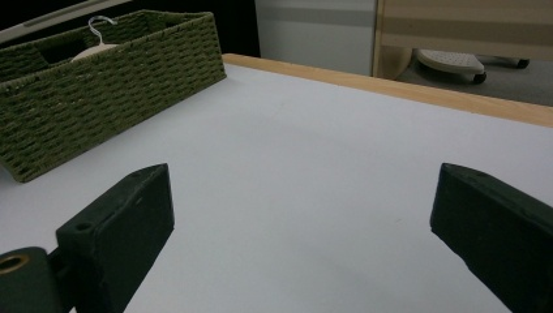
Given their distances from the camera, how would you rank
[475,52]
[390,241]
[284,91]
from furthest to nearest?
[475,52], [284,91], [390,241]

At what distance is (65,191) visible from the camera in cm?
34.8

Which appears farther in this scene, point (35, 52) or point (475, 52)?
point (475, 52)

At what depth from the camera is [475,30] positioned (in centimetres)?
116.4

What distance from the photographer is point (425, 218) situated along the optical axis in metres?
0.25

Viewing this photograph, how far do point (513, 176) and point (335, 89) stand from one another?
27.1 centimetres

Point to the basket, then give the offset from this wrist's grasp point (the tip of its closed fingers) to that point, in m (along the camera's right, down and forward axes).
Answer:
(98, 73), offset (-0.259, -0.123, 0.285)

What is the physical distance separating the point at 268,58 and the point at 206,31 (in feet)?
4.62

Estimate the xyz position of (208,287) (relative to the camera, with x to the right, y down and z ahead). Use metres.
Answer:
(-0.055, 0.106, 0.227)

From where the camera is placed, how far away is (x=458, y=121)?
0.36 metres

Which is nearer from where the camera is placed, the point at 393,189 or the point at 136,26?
the point at 393,189

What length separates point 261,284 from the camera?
22.3 cm

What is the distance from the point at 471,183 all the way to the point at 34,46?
0.72 metres

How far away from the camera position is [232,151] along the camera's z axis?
1.216 ft

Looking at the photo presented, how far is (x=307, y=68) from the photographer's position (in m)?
0.60

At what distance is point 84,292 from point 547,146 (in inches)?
16.25

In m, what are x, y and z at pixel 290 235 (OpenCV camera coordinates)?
(0.013, 0.072, 0.257)

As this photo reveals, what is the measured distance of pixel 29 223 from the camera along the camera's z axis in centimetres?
31.1
